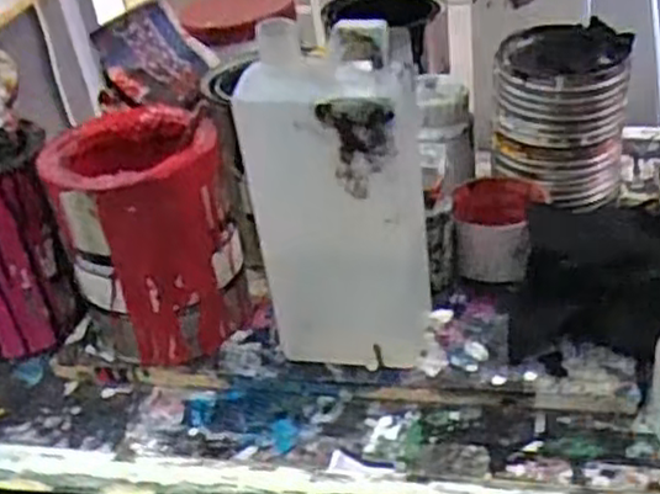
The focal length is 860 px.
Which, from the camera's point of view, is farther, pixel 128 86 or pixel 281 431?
pixel 128 86

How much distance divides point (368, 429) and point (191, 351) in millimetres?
136

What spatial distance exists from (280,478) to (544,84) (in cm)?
33.9

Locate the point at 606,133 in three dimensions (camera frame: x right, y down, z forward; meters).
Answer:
(0.210, -0.087, 0.634)

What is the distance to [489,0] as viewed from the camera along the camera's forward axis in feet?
2.370

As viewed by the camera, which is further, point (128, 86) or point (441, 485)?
point (128, 86)

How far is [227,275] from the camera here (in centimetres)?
60.1

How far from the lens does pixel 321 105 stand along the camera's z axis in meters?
0.468

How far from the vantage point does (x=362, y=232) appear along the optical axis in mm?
510

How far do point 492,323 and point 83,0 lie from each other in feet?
5.577

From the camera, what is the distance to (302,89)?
0.482m

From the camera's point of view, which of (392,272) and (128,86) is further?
(128,86)

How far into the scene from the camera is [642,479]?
1.571 ft

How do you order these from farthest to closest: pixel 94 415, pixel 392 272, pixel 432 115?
pixel 432 115 → pixel 94 415 → pixel 392 272

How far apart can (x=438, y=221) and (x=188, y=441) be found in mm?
222

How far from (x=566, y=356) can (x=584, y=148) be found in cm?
17.9

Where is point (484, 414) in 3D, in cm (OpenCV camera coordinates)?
(9.8, 10.7, 53.6)

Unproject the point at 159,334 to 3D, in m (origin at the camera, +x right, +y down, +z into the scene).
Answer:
(-0.111, 0.058, 0.586)

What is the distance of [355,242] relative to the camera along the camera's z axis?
51.6cm

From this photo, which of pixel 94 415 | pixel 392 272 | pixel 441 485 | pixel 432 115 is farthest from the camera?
pixel 432 115

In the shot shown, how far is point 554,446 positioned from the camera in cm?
50.8

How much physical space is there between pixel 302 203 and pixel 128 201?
108 mm

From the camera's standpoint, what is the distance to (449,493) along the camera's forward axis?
44.3cm
